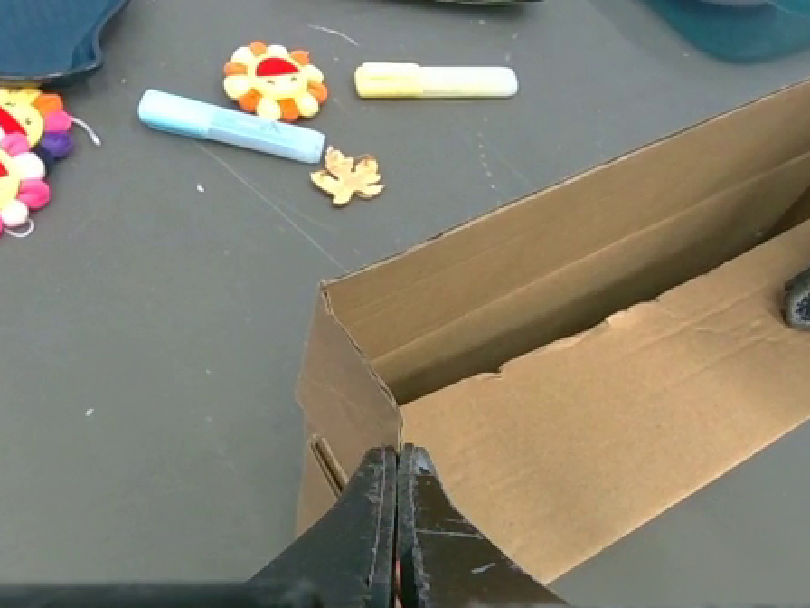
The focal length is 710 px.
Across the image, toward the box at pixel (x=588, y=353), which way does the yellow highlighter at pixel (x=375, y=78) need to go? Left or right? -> right
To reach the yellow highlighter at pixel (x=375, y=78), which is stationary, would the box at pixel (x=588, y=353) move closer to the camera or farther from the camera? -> farther
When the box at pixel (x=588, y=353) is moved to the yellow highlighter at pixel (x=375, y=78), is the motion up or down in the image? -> up
